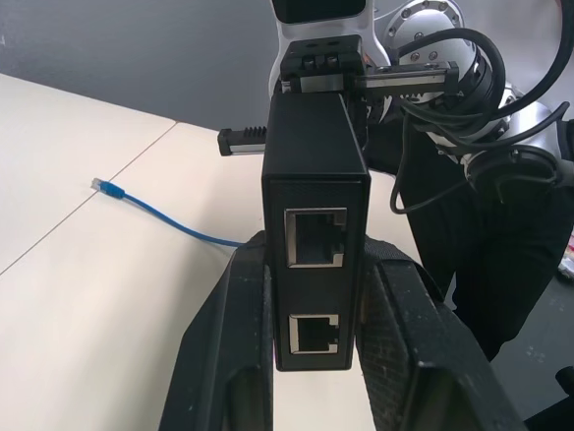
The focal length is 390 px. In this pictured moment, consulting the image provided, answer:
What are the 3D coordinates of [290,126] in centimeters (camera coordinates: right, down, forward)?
(0.1, -2.2, 9.7)

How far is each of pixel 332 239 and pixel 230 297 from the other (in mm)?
24

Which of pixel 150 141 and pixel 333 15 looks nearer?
pixel 333 15

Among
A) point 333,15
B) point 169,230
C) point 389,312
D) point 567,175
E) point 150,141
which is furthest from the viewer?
point 150,141

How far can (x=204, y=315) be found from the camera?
6.9cm

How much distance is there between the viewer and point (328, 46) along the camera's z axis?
0.177 meters

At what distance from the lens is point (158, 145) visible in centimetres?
62.9

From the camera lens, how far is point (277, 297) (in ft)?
0.281

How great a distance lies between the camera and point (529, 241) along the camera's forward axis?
801mm

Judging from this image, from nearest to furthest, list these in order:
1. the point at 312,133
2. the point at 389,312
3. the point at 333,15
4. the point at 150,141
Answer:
the point at 389,312
the point at 312,133
the point at 333,15
the point at 150,141

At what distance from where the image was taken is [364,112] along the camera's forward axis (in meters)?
0.178

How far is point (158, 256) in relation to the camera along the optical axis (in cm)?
40.8

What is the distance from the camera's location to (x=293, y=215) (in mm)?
77

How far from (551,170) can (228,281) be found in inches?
12.05

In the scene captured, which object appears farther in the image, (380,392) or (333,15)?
(333,15)

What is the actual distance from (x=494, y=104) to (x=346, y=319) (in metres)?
0.249

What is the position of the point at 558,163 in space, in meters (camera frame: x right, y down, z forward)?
(0.208, -0.040, 0.296)

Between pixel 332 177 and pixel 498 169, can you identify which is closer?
pixel 332 177

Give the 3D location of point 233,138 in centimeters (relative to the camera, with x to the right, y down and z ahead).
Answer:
(-2.6, -3.8, 18.8)

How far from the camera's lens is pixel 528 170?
0.295m

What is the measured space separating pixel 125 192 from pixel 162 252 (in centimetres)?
12.4

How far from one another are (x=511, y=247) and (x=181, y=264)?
714mm

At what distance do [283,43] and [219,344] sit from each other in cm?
16.8
